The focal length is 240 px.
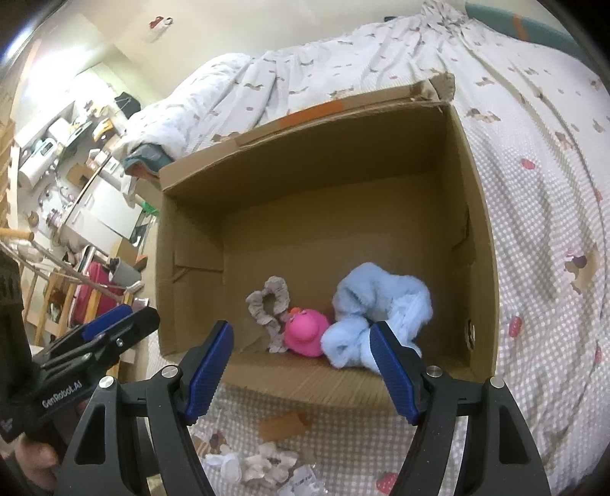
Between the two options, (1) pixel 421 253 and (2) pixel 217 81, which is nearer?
(1) pixel 421 253

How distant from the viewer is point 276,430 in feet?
0.618

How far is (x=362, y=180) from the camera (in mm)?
224

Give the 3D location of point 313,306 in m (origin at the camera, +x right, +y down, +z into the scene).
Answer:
(0.010, 0.043, 0.234)

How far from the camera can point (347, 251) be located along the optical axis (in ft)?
0.749

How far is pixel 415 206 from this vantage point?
203 millimetres

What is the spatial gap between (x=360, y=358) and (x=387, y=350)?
80 mm

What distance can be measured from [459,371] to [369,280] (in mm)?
100

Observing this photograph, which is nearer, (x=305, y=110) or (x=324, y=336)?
(x=324, y=336)

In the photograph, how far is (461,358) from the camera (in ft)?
0.477

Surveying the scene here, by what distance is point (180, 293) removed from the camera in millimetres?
235

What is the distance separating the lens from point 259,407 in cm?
21.0

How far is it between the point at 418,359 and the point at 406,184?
18.3cm

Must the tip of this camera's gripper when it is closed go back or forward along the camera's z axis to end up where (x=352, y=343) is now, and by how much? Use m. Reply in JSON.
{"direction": "forward", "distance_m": 0.038}

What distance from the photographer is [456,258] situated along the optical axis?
17.3 centimetres

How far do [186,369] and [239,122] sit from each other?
0.652m

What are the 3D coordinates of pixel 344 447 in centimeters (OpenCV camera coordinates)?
(3.7, 16.4, 16.1)

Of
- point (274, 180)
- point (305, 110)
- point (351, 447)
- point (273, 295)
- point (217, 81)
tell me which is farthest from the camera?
point (217, 81)

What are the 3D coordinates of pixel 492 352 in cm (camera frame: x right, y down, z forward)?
(10.0, 4.7, 8.8)

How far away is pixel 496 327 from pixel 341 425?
154 mm

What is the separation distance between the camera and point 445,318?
175 millimetres

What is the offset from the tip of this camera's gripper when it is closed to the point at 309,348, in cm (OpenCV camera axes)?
(0.4, 4.0, 7.6)

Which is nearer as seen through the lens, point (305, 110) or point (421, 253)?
point (421, 253)

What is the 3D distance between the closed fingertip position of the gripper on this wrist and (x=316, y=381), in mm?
57

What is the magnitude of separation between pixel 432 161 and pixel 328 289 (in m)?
0.160

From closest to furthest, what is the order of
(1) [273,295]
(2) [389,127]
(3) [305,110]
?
1. (2) [389,127]
2. (1) [273,295]
3. (3) [305,110]

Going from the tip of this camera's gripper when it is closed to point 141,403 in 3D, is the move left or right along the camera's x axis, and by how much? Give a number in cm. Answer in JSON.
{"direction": "left", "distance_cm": 5.7}
